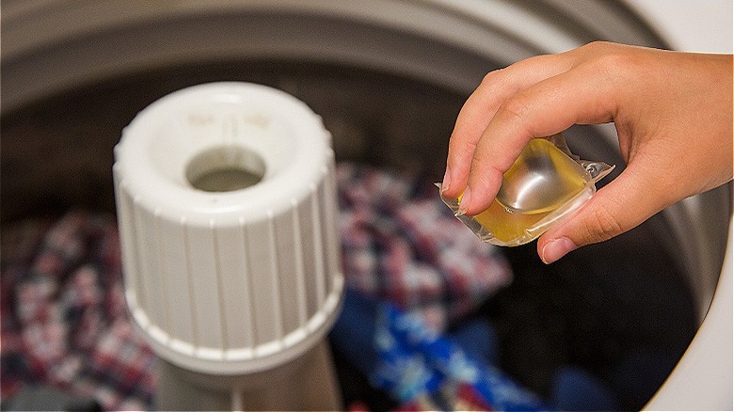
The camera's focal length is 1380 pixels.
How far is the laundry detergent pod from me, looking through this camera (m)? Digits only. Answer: 0.453
